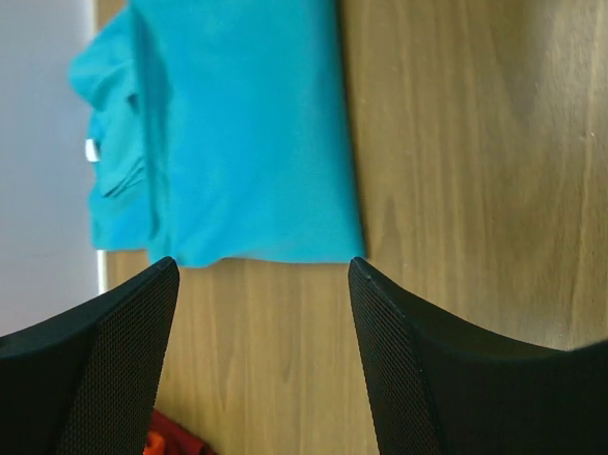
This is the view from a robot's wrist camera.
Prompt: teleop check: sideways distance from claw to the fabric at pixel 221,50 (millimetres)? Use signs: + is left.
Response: +32

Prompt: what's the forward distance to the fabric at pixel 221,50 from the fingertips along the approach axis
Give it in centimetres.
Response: 18.0

